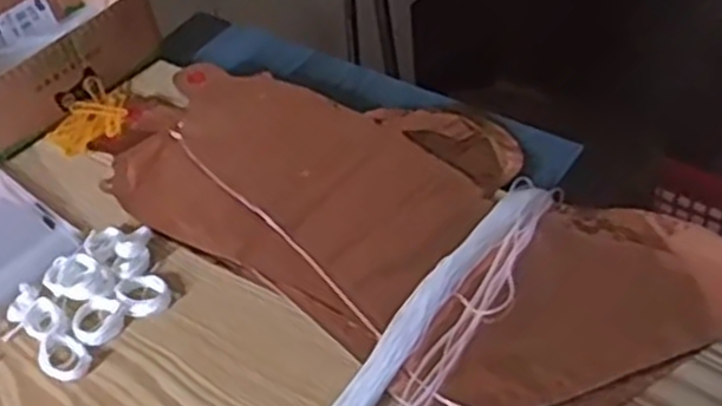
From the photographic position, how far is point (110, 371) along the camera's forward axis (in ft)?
1.800

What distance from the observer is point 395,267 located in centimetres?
58.7

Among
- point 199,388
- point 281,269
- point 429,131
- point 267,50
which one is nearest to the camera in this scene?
point 199,388

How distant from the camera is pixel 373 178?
0.656 meters

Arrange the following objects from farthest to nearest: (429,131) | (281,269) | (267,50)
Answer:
1. (267,50)
2. (429,131)
3. (281,269)

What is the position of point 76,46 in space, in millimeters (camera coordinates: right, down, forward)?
(-234, -128, 704)

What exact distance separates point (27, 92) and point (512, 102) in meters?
0.583

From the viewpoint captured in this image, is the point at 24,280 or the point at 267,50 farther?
the point at 267,50

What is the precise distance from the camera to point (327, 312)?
1.853 feet

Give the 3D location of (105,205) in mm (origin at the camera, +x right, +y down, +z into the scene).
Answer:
(-191, 2, 644)

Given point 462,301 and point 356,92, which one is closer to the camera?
point 462,301

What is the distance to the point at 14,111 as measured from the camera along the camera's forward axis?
687 mm

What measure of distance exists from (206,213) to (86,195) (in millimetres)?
99

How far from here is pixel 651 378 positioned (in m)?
0.522

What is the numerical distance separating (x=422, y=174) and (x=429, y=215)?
0.047 meters

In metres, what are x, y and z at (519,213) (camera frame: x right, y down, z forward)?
(0.107, 0.007, 0.605)

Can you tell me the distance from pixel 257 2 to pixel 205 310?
1.032 metres

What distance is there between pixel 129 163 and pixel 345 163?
0.168 meters

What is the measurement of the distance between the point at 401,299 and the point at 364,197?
0.336 ft

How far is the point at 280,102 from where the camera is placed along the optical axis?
2.329 feet

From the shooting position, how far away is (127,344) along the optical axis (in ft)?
1.848

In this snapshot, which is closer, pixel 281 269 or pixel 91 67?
pixel 281 269

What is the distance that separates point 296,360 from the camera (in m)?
0.546
